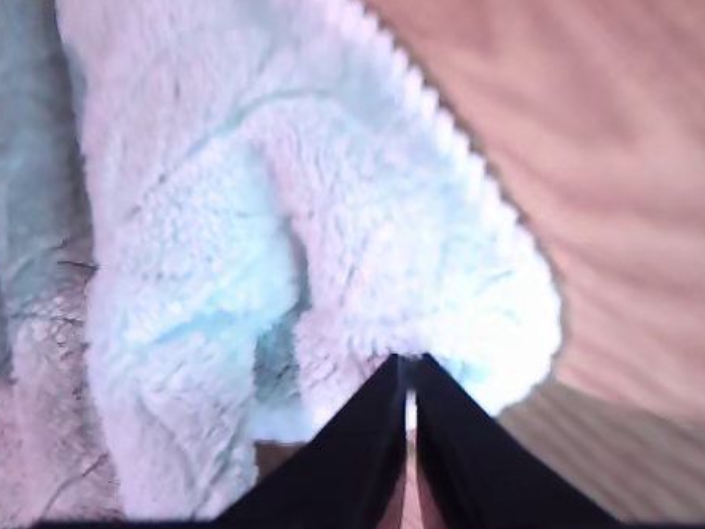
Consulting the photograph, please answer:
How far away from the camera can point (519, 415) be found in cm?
13.7

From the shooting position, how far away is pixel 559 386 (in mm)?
135

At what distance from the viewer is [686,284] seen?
0.130 m

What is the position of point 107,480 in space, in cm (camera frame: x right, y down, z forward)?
(-5.2, 4.6, 16.2)

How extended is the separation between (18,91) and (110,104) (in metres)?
0.033

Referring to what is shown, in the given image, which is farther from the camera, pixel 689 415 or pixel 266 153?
pixel 266 153

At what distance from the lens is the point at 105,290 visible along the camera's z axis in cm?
16.2

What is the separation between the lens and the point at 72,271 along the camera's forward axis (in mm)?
174

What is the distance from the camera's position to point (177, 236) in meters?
0.157

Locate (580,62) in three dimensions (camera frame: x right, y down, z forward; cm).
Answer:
(4.7, -4.1, 14.4)

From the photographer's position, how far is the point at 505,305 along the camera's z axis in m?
0.139

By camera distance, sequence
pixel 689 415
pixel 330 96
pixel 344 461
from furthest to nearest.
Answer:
pixel 330 96 > pixel 689 415 > pixel 344 461

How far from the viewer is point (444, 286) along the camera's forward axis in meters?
0.142

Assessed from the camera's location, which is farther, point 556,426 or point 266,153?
point 266,153

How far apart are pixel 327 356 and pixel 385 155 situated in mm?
43

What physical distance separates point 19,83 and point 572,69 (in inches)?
5.35

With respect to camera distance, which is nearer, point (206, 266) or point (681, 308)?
point (681, 308)

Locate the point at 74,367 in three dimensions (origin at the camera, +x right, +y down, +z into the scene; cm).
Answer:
(-6.2, 2.3, 16.9)

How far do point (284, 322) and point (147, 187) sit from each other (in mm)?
43

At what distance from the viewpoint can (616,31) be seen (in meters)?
0.142

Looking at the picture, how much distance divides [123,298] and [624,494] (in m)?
0.108

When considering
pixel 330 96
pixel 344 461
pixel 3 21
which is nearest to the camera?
pixel 344 461
